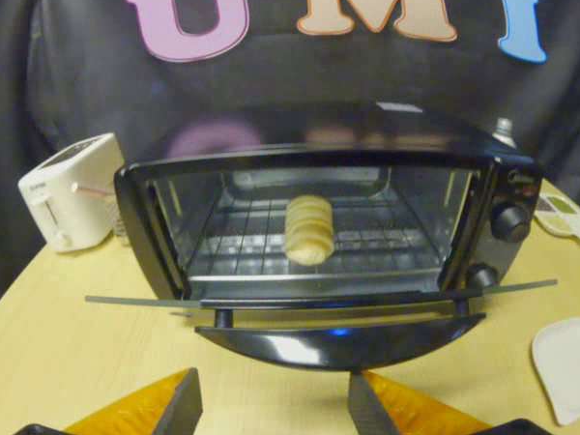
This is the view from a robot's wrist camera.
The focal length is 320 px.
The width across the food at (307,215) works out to 4.2cm.
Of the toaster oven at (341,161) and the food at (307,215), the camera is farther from the food.
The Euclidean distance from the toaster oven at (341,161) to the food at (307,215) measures 10.1cm.
